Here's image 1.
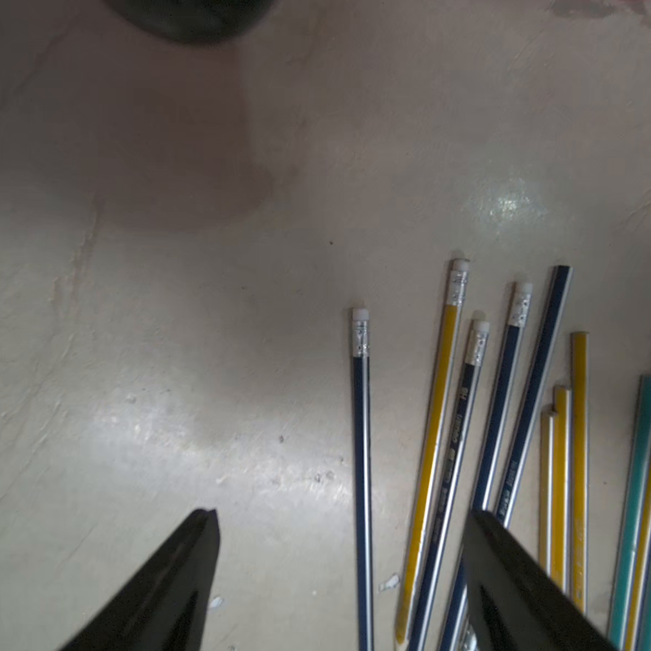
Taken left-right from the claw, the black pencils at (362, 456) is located 0.7 centimetres to the right.
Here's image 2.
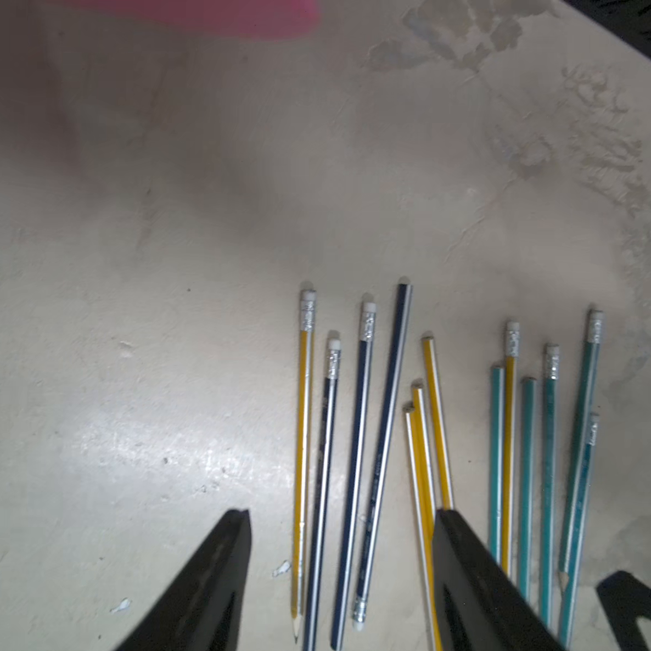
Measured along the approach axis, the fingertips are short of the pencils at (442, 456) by 9.3 centimetres.
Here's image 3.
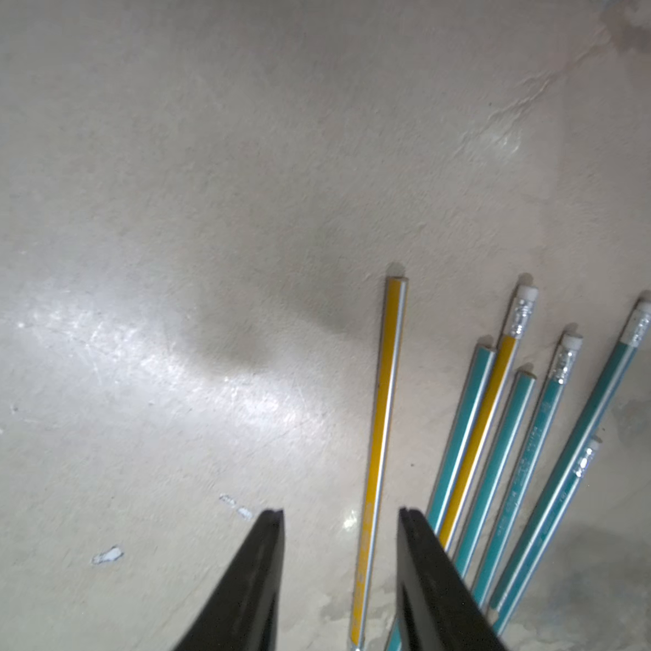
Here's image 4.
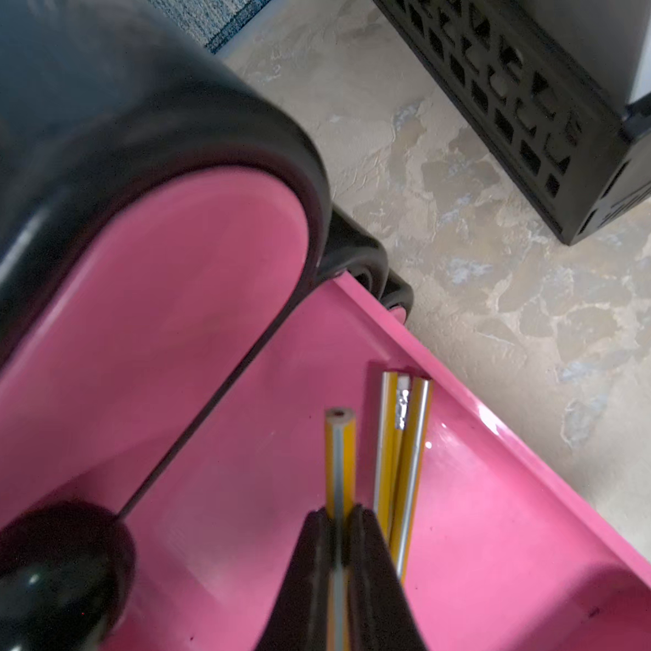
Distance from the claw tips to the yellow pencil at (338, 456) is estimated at 3.0 centimetres.
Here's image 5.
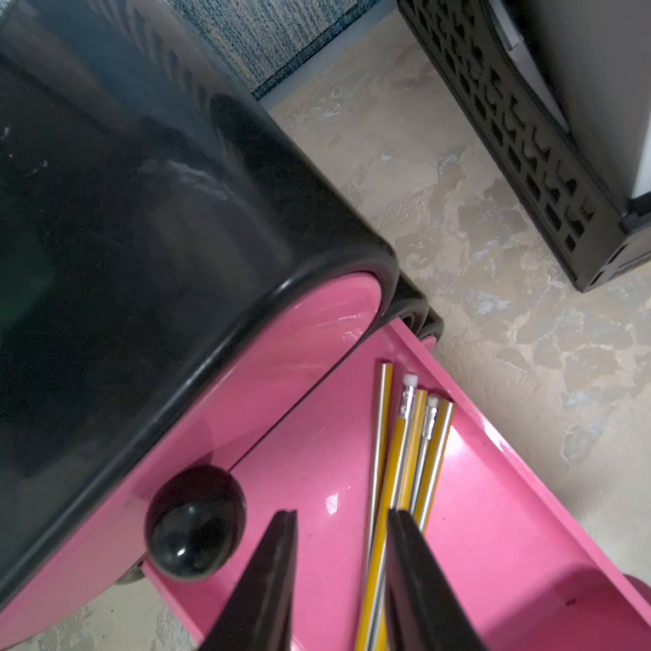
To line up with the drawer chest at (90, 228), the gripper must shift left.
